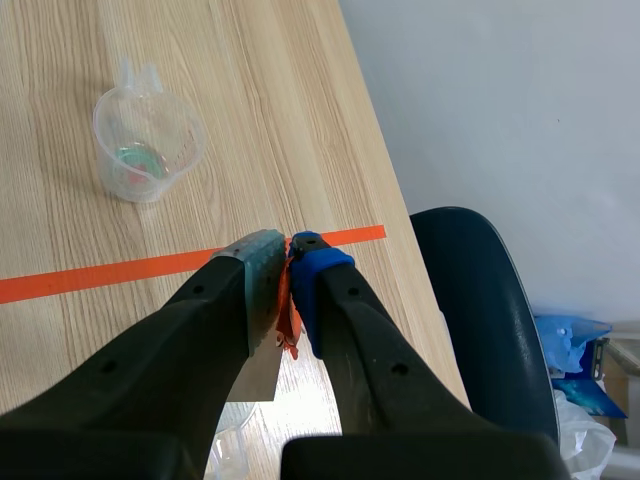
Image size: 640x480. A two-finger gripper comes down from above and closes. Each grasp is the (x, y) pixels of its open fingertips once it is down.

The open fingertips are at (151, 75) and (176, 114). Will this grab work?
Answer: No

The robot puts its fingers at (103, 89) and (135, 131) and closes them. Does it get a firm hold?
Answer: Yes

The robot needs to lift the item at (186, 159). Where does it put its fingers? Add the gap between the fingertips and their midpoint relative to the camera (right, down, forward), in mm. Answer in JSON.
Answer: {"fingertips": [[81, 114], [124, 131]], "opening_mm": 36, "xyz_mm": [-199, -103, 348]}

